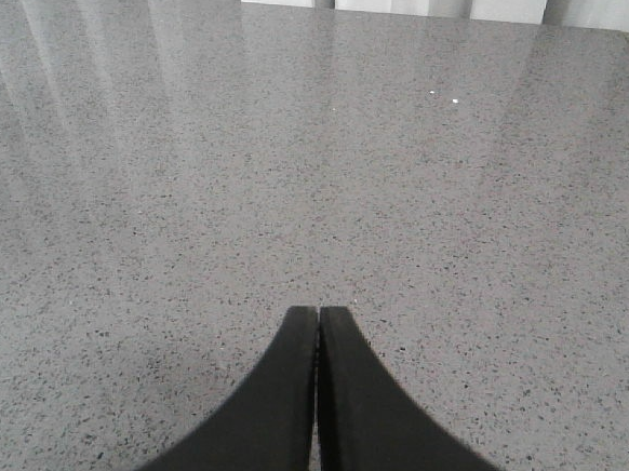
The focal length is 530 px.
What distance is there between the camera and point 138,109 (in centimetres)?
53.3

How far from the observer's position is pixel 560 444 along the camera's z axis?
308mm

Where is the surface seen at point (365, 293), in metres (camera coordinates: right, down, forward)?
(0.037, 0.041, 0.381)

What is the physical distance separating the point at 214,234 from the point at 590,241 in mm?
296

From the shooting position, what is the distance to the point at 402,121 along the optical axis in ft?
1.75

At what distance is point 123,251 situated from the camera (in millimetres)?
402

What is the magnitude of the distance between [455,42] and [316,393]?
635 mm

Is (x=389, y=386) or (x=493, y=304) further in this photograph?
(x=493, y=304)

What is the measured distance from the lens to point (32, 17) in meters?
0.66

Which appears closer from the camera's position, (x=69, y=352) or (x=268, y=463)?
(x=268, y=463)

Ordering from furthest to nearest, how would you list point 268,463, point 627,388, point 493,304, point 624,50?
point 624,50
point 493,304
point 627,388
point 268,463

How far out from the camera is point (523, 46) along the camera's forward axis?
0.65 m

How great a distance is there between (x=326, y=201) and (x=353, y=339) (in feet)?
1.16

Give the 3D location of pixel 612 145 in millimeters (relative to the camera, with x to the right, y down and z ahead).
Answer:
(288, -87, 514)

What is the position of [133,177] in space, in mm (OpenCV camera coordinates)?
(-156, -50, 461)

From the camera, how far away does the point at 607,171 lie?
1.595 feet

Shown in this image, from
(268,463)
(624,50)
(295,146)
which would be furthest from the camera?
(624,50)

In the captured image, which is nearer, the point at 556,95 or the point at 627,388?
the point at 627,388

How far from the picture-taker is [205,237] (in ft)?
1.36

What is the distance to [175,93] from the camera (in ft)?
1.82

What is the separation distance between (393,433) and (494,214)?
400 millimetres

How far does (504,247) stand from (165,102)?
0.36m

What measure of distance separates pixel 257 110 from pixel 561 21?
0.45 meters
